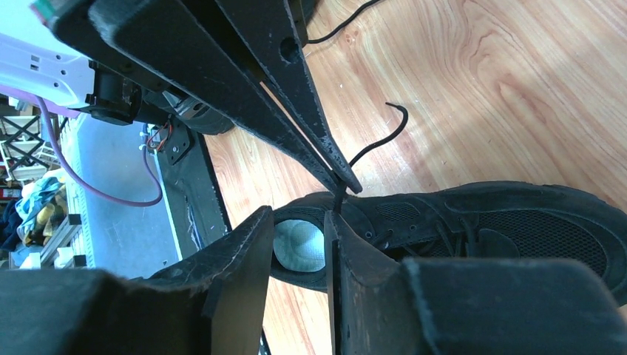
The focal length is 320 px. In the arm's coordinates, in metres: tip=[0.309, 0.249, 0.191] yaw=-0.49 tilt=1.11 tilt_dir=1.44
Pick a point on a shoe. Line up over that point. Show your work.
Shoe: at (499, 218)
Going straight down, the gripper lands at: (377, 213)
Offset right in the picture ≈ 0.073 m
Offset up in the picture ≈ -0.003 m
Picture right, in the arm's axes = (cos(yaw), sin(yaw)) = (cos(-0.49), sin(-0.49)) = (0.882, -0.471)
Picture up, in the arm's axes = (-sin(yaw), cos(yaw)) = (0.471, 0.882)
Move = offset right × picture right + offset up × picture up = 0.073 × (0.882, -0.471) + (-0.003) × (0.471, 0.882) = (0.063, -0.037) m
Goal = tip + move = (0.309, 0.249) + (0.063, -0.037) = (0.372, 0.212) m
Length of the move = √(0.063² + (-0.037)²) = 0.073 m
Lined up already (within 0.02 m)? 0.073 ≥ 0.02, so no
